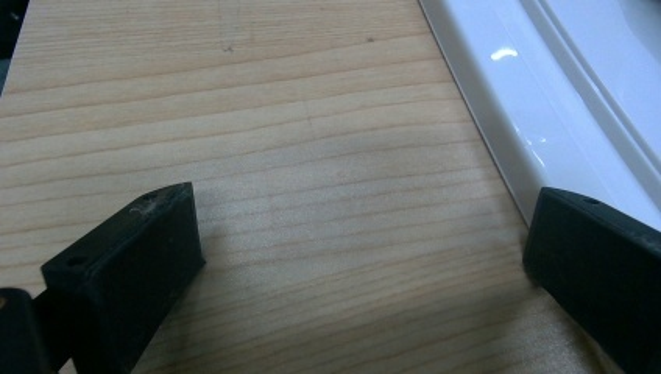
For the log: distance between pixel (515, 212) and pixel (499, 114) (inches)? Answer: 1.4 in
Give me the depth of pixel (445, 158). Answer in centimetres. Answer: 11.0 cm
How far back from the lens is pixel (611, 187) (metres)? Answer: 0.094 m
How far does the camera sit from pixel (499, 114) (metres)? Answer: 0.115 m
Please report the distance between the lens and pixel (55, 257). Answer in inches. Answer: 2.2 in
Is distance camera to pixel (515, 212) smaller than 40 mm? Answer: nope
